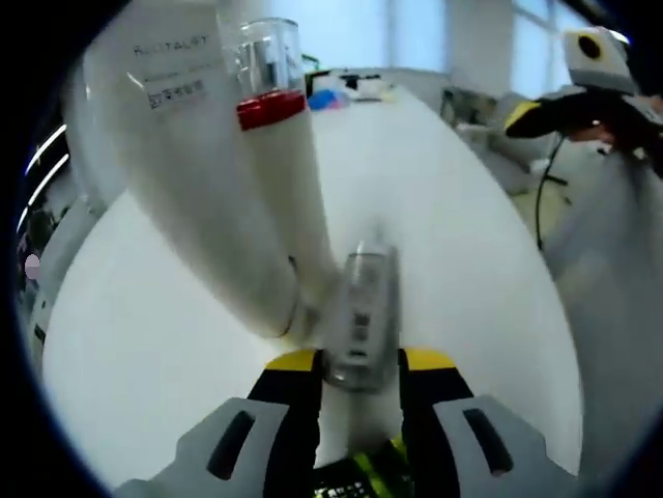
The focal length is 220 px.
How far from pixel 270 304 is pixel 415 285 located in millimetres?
107

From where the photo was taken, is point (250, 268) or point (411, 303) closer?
point (250, 268)

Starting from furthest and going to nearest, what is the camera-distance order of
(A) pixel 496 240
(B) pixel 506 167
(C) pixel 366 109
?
(B) pixel 506 167 → (C) pixel 366 109 → (A) pixel 496 240

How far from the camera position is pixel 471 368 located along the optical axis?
11.1 centimetres

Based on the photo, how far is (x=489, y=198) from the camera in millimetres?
229

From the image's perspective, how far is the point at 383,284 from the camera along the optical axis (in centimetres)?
11.3

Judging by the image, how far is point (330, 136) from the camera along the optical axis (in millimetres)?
398

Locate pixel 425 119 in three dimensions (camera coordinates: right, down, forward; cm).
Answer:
(19.3, -36.0, 48.2)

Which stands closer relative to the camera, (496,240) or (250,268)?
(250,268)

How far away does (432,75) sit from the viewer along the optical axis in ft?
4.709

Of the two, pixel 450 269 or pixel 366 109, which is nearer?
pixel 450 269

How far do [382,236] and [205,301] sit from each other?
168 millimetres

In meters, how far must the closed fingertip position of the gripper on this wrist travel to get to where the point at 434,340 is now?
0.056

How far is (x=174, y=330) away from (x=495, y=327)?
25.7 centimetres

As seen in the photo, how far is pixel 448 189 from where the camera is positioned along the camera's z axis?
0.242 metres

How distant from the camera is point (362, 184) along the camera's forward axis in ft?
0.841

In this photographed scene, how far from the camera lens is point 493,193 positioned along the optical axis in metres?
0.237

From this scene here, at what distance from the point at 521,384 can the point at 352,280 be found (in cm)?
13.6

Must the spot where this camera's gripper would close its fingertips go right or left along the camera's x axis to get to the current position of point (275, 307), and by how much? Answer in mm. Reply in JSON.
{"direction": "left", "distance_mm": 32}

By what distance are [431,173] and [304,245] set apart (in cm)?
22.6

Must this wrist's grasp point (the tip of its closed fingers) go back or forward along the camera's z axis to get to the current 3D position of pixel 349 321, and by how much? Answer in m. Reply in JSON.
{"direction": "back", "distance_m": 0.018}

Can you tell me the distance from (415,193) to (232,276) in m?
0.219

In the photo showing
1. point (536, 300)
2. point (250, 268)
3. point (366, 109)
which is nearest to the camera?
point (250, 268)

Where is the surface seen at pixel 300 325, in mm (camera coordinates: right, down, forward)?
(-30, 41, 121)

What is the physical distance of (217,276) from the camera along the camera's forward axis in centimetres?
6.1

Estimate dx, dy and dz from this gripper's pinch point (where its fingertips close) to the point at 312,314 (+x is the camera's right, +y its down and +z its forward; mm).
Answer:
(-25, -10, 21)

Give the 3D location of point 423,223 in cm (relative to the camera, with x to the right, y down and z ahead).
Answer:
(6.8, -3.1, 20.3)
